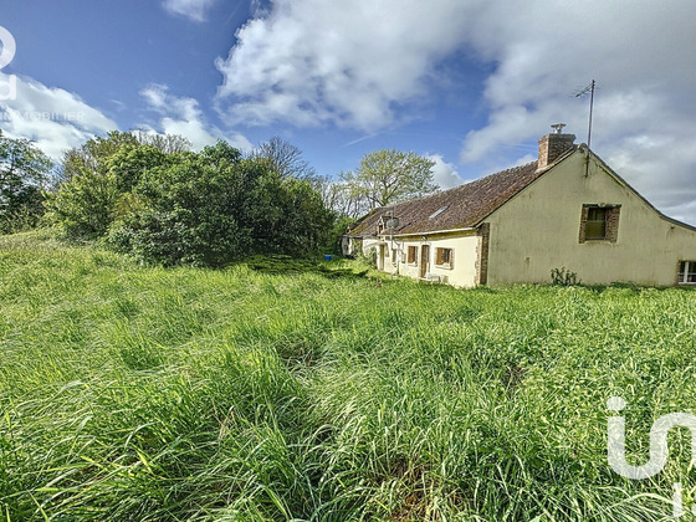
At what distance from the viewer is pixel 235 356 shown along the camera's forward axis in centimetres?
267

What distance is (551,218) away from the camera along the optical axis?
43.6ft

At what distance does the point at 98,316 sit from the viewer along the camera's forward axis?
169 inches

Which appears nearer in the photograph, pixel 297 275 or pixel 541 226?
pixel 297 275

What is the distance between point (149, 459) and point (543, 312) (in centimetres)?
560

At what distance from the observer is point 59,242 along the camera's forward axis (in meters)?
14.3

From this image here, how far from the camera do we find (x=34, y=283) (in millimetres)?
6107

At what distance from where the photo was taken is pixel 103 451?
158cm

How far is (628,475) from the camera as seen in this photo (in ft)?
6.55

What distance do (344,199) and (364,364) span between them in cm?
3300

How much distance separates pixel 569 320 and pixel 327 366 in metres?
3.73

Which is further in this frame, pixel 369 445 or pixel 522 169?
pixel 522 169

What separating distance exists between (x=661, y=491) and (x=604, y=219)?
1527 cm

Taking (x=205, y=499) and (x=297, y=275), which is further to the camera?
(x=297, y=275)

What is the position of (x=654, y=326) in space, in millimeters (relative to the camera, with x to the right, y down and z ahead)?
(3911, 860, 4547)

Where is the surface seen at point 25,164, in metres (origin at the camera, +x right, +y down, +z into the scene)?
(-32.35, -9.63, 24.30)

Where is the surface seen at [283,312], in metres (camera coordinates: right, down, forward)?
(-1.10, 0.84, 4.62)

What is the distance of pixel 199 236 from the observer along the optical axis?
10.5 metres

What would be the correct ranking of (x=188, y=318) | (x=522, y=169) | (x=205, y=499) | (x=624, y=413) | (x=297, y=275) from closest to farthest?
(x=205, y=499)
(x=624, y=413)
(x=188, y=318)
(x=297, y=275)
(x=522, y=169)

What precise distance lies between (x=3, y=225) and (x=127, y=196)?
20.5 metres

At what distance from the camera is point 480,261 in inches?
486

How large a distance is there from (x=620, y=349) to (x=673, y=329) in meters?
1.22

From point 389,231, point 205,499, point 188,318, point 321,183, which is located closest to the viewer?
point 205,499
